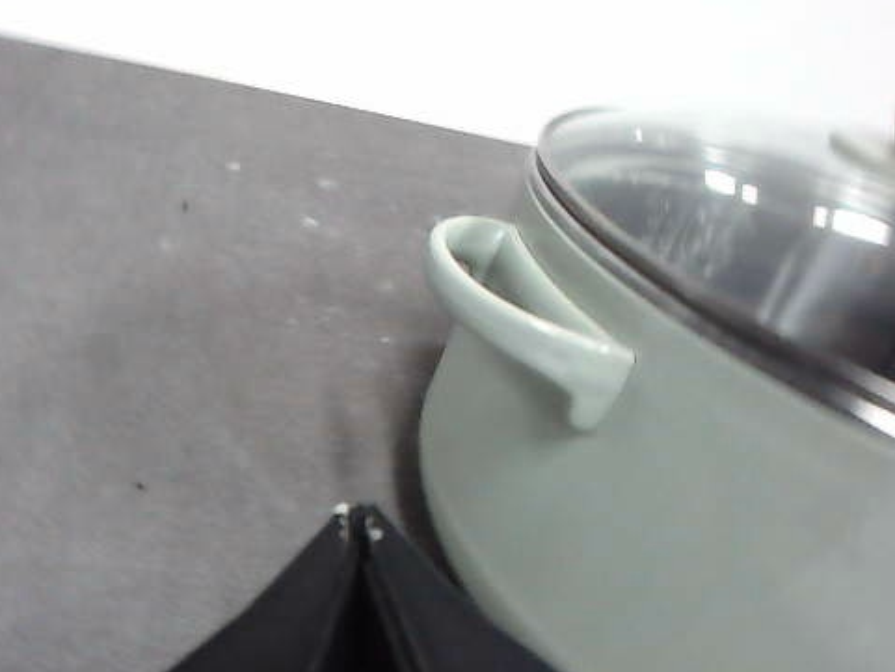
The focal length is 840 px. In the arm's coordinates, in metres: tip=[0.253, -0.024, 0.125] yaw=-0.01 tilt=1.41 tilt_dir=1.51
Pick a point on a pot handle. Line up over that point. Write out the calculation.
Pot handle: pixel (544, 334)
Where the gripper would land: below the picture
Error right in the picture: about 0.045 m
Error up in the picture: about 0.078 m
Picture right, in the arm's axes = (cos(yaw), sin(yaw)) = (cos(-0.01), sin(-0.01)) = (1.000, -0.010)
Picture up, in the arm's axes = (-sin(yaw), cos(yaw)) = (0.010, 1.000)
Move = error right * picture right + error up * picture up = 0.045 * (1.000, -0.010) + 0.078 * (0.010, 1.000) = (0.046, 0.078) m
Goal = tip + move = (0.253, -0.024) + (0.046, 0.078) = (0.299, 0.054) m
Length of the move = sqrt(0.046^2 + 0.078^2) = 0.091 m
Lined up before moving (within 0.02 m)? 0.091 >= 0.02, so no
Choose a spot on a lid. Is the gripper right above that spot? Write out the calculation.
Lid: pixel (722, 218)
Where the gripper would land: below the picture
Error right in the picture: about 0.156 m
Error up in the picture: about 0.233 m
Picture right, in the arm's axes = (cos(yaw), sin(yaw)) = (cos(-0.01), sin(-0.01)) = (1.000, -0.010)
Picture up, in the arm's axes = (-sin(yaw), cos(yaw)) = (0.010, 1.000)
Move = error right * picture right + error up * picture up = 0.156 * (1.000, -0.010) + 0.233 * (0.010, 1.000) = (0.158, 0.231) m
Goal = tip + move = (0.253, -0.024) + (0.158, 0.231) = (0.411, 0.207) m
Length of the move = sqrt(0.158^2 + 0.231^2) = 0.280 m
Lined up (within 0.02 m)? 0.280 >= 0.02, so no
